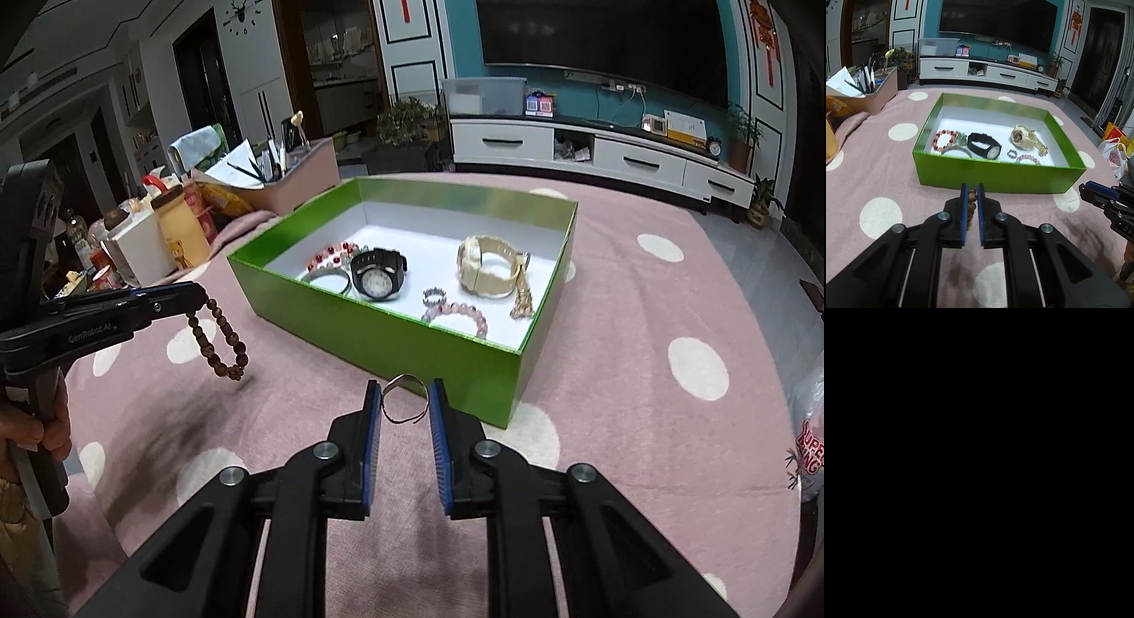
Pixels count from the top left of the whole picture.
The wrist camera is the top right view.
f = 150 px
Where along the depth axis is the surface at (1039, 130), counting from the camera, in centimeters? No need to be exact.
39 centimeters
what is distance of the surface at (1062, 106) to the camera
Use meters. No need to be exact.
1.99 meters
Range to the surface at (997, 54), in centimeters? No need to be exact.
178 centimeters
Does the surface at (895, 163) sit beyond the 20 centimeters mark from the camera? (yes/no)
Yes
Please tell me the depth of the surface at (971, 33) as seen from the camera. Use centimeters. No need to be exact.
146 centimeters
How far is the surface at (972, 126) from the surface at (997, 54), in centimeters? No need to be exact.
200 centimeters
